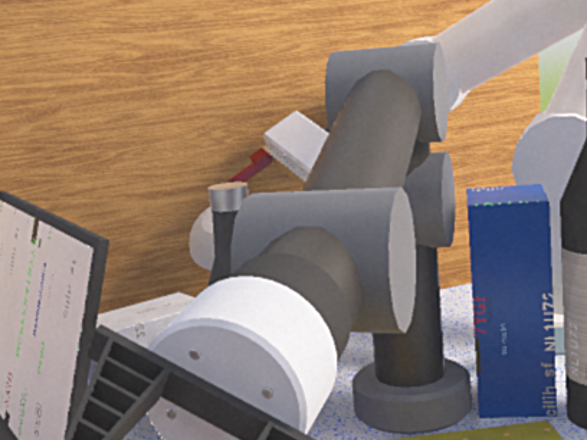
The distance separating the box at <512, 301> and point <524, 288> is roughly 0.6 inches.
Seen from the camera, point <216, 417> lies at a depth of 15.4 inches.
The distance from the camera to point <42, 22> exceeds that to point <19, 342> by 8.5 inches.
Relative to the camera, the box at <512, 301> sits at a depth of 31.1 inches.
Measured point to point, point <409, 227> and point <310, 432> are 13.3 inches apart.
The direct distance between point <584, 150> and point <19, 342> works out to 20.2 inches.
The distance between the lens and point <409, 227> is 21.4 inches.
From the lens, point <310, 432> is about 32.4 inches away.
